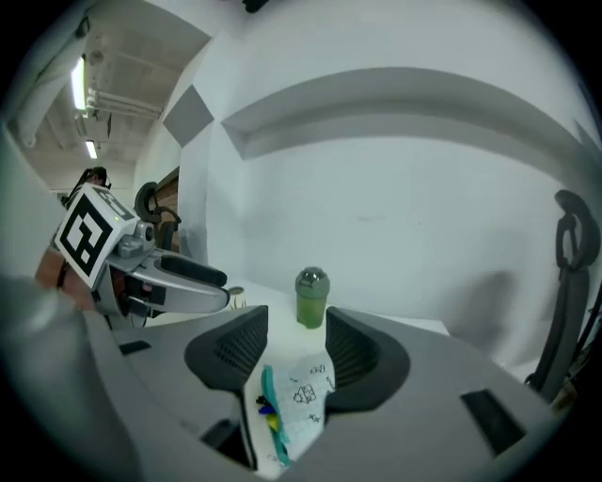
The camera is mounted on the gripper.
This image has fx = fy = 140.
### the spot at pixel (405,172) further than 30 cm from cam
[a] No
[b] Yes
[b]

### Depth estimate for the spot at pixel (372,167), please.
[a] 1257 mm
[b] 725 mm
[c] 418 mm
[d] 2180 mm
[c]

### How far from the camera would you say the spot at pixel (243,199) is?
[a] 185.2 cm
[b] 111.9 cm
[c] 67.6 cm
[c]

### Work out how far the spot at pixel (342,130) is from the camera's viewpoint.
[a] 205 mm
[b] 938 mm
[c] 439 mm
[c]

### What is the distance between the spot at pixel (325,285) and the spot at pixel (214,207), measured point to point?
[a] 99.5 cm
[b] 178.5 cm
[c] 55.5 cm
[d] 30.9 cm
[c]

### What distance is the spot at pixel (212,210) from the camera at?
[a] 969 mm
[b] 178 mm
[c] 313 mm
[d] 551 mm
[d]

